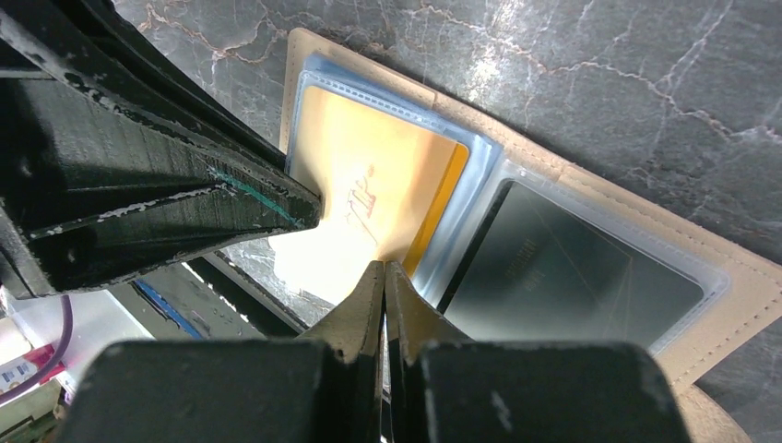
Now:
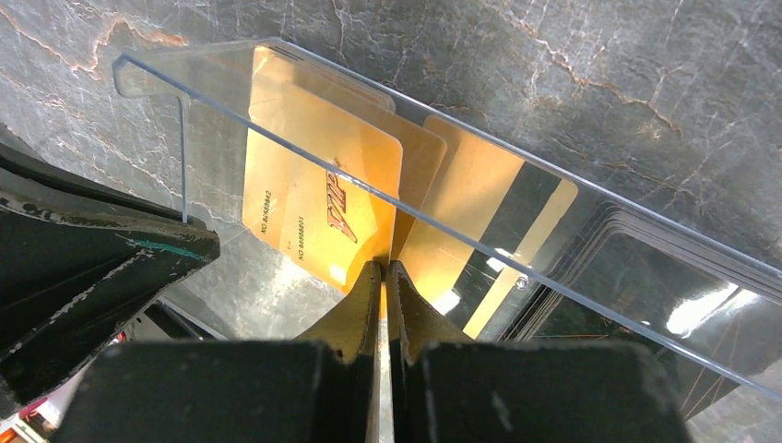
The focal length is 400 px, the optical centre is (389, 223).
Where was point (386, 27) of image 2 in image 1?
out of view
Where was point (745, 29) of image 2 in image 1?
out of view
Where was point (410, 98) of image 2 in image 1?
out of view
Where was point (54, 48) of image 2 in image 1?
out of view
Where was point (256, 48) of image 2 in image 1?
out of view
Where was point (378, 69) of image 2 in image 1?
out of view
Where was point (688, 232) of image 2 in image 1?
out of view
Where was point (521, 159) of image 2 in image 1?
out of view
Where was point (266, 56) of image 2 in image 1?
out of view
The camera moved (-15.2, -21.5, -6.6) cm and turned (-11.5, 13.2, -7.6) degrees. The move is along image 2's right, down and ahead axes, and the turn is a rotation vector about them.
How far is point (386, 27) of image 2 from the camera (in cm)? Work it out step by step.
In image 1: out of view, so can't triangulate
Depth by eye ~ 13.3 cm
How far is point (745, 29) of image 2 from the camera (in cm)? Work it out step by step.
In image 1: out of view, so can't triangulate
Depth by eye ~ 9.7 cm
